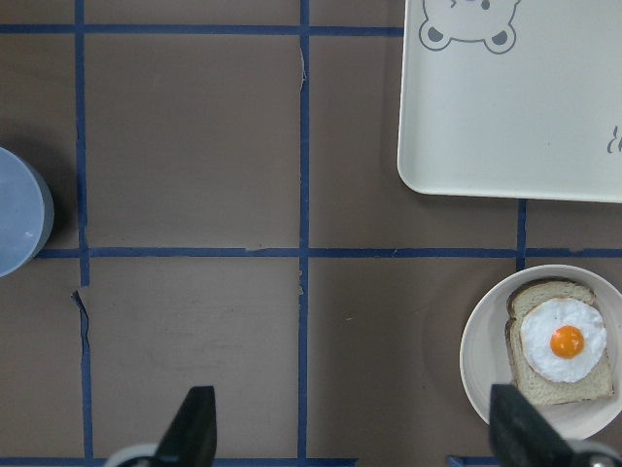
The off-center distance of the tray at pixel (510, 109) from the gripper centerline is 0.197 m to the right.
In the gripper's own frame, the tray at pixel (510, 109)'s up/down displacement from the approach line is 0.155 m up.
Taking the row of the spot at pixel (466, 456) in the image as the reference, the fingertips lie above it.
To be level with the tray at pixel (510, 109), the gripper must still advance 0.347 m.
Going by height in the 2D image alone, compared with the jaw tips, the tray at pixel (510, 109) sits higher.
